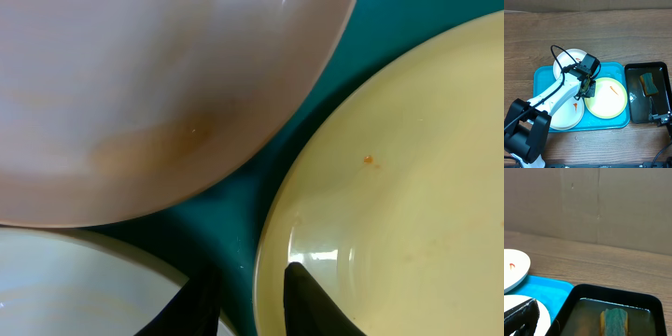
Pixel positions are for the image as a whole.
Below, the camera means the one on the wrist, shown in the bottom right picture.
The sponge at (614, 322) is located 19.1 cm from the end effector's fingertips.
